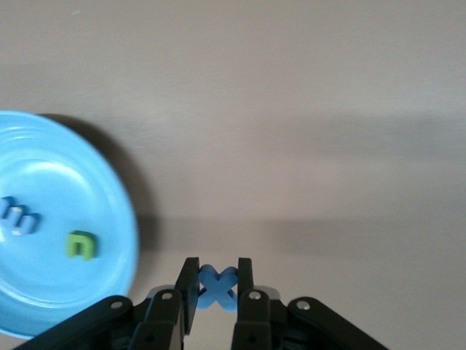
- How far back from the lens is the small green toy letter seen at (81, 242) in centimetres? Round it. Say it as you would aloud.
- twenty-four centimetres
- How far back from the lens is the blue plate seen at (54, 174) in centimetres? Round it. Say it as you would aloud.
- twenty-four centimetres
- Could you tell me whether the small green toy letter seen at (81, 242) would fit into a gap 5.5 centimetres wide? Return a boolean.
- true
